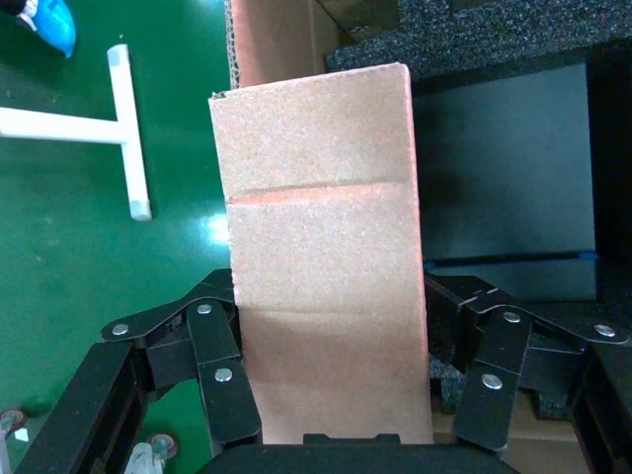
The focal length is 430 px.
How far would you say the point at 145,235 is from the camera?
1.304m

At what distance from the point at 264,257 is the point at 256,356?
3.2 centimetres

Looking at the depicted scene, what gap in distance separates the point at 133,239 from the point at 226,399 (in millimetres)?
1350

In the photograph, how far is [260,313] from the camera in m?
0.129

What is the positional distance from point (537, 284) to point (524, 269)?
1.8cm

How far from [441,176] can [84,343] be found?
1.494 meters

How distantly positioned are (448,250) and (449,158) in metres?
0.095

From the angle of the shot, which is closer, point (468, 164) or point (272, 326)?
point (272, 326)

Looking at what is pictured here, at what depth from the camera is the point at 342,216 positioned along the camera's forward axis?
120mm

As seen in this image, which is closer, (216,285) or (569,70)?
(216,285)

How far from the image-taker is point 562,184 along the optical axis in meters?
0.405

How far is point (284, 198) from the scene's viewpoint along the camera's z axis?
12.2 centimetres

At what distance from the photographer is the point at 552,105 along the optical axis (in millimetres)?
393

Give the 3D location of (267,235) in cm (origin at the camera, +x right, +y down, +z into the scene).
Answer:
(-1.4, 0.0, 12.5)

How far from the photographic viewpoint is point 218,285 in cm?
13.9

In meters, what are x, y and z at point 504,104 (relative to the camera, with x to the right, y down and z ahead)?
(0.173, -0.123, 0.406)

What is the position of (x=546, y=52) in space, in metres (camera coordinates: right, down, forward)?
(0.162, -0.130, 0.311)

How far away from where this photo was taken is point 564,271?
40.4cm

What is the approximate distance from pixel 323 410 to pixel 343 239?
0.175 feet

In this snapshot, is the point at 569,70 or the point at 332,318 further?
the point at 569,70

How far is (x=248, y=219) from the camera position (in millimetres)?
125
